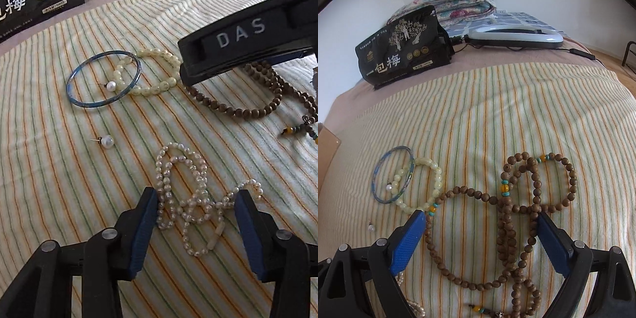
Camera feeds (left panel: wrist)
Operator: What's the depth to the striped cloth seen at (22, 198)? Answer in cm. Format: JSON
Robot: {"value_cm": 12.6}
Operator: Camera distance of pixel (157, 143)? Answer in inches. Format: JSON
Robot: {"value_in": 5.5}
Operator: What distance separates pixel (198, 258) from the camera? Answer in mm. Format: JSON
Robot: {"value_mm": 107}
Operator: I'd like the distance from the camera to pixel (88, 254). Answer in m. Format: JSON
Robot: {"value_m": 0.072}
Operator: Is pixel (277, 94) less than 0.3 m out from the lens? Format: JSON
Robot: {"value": true}
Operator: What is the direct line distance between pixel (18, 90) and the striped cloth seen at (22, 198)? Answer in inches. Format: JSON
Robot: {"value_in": 4.8}
